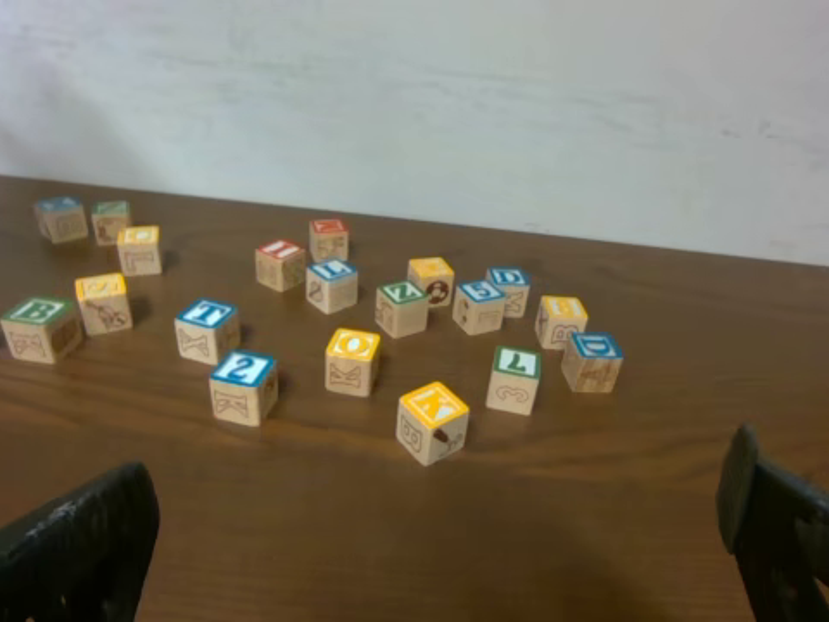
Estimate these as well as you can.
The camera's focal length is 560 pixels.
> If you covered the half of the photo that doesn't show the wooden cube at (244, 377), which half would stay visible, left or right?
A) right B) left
B) left
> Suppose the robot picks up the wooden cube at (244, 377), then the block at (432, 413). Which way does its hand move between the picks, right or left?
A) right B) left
A) right
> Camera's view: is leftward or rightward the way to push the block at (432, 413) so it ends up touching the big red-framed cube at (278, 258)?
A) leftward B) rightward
A) leftward
